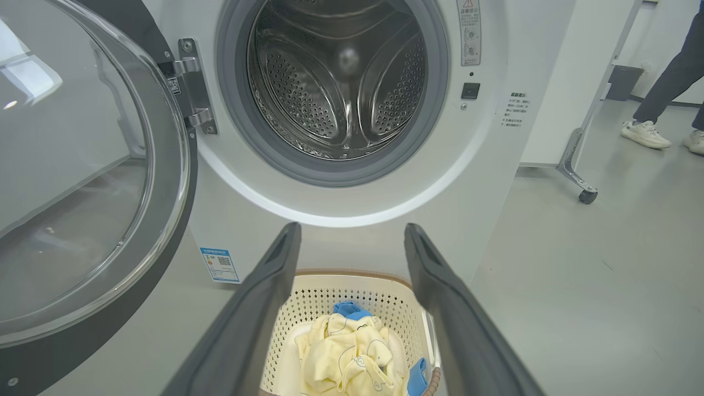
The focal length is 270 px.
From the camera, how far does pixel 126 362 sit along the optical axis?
0.506 m

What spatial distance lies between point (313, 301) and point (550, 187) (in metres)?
1.058

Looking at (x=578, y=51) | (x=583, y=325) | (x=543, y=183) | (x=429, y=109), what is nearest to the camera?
(x=429, y=109)

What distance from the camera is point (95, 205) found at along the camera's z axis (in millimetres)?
291

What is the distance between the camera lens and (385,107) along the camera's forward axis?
1.396 ft

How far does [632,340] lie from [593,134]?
1.570 m

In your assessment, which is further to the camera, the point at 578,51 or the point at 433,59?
the point at 578,51

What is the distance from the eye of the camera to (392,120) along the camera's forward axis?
0.428 meters

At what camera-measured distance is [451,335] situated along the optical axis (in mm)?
66

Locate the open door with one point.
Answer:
(82,165)

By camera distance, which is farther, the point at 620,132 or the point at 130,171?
the point at 620,132

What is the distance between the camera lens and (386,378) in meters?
0.389

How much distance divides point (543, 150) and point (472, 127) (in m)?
0.906

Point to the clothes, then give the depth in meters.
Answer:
[346, 357], 0.430 meters

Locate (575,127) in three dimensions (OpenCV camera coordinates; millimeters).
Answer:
(868, -250, 1019)

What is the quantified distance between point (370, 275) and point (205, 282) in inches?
16.80

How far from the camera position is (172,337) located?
551 millimetres

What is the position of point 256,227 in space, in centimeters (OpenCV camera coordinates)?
(-18.1, 6.9, 52.6)

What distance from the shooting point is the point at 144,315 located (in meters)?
0.591
